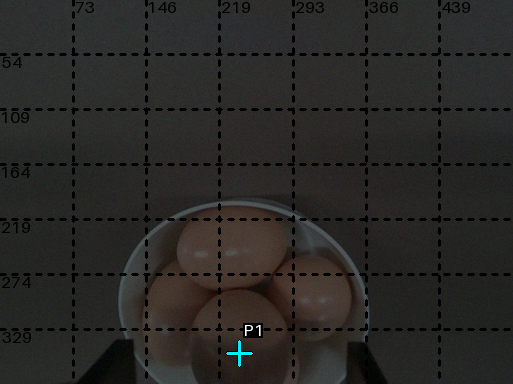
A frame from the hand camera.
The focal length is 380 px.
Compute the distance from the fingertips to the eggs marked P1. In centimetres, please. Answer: 1.4 cm
